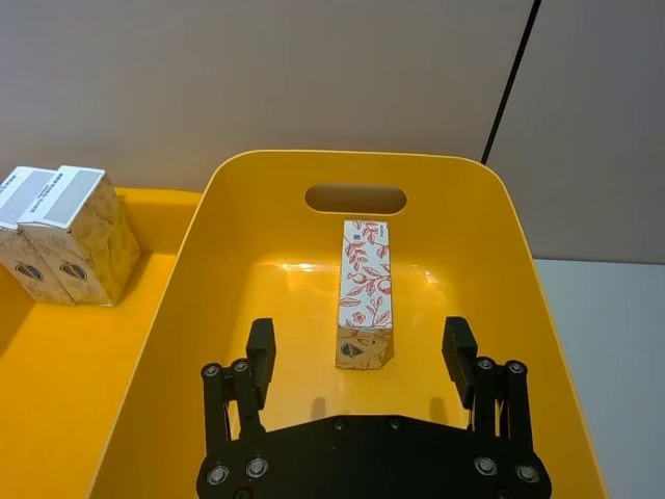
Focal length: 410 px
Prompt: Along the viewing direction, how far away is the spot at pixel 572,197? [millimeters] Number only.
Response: 330

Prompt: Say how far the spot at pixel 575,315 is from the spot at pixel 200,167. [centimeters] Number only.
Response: 34.1

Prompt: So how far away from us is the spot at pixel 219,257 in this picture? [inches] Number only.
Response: 11.8

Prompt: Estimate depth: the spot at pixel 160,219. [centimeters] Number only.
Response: 34.7

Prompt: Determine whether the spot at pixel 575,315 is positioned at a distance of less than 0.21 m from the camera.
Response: No.

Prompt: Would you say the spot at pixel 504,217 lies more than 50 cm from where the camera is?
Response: No.

